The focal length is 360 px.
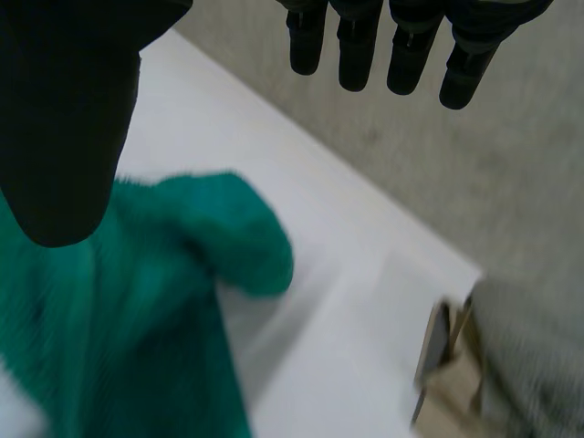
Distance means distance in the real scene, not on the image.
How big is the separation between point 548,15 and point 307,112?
1.282ft

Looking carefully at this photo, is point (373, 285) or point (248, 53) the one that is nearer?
point (373, 285)

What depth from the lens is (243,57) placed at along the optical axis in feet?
2.356

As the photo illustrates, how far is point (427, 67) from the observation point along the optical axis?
0.583 metres

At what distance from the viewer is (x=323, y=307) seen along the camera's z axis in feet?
1.138

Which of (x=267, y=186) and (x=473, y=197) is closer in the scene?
(x=267, y=186)

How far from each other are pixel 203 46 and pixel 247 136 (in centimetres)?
33.8

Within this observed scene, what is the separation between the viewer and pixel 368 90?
639mm

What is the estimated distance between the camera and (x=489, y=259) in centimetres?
64.4

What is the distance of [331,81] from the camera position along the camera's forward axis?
66.1cm

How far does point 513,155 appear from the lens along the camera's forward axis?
57.6 centimetres

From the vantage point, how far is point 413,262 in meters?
0.520

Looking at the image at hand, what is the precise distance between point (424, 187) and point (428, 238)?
95 mm

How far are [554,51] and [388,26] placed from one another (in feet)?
0.794

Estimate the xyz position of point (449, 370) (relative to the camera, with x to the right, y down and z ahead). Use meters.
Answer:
(0.134, 0.129, 0.298)

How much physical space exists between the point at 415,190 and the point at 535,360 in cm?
44.1

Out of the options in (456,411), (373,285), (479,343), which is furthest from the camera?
(373,285)

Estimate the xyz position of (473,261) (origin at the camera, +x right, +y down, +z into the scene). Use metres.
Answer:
(0.338, 0.083, 0.655)

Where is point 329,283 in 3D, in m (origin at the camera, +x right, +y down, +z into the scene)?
(0.043, 0.071, 0.377)

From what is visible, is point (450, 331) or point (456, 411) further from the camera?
point (450, 331)

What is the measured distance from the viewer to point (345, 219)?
0.501 m

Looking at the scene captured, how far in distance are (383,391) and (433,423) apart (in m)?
0.043

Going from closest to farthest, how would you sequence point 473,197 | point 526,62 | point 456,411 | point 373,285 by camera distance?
point 456,411 < point 373,285 < point 526,62 < point 473,197
